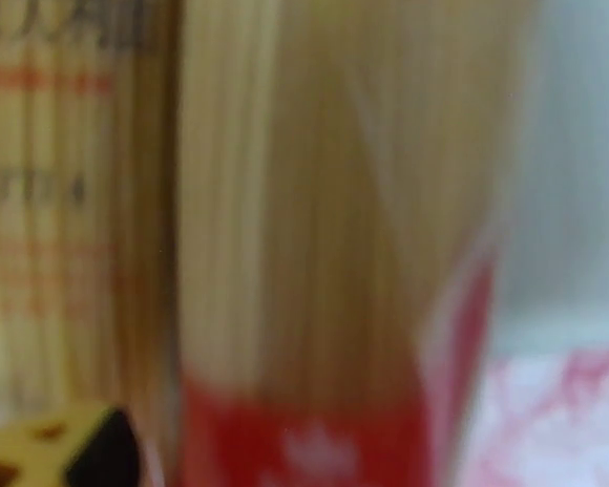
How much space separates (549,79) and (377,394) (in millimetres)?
81

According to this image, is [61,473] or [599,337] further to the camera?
[599,337]

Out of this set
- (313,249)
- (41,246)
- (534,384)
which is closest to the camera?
(313,249)

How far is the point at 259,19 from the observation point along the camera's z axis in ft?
0.355

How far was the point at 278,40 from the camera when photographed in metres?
0.107

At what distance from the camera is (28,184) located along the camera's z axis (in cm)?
12.1

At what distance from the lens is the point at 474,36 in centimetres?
10.9

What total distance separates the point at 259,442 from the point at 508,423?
13.5cm

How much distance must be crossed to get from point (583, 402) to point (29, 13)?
0.625 ft

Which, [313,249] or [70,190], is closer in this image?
[313,249]

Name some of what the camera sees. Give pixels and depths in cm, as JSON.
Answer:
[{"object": "red pack", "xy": [354, 24], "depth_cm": 10.5}]

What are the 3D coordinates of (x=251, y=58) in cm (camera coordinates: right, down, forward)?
(-0.9, -2.9, 10.9)

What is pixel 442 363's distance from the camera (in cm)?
10.4

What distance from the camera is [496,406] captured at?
0.212 m

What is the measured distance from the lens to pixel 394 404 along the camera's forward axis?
10.0cm

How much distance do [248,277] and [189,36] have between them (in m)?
0.043

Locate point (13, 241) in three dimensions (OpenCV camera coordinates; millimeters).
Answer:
(-54, 2, 121)

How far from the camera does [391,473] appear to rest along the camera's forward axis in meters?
0.100
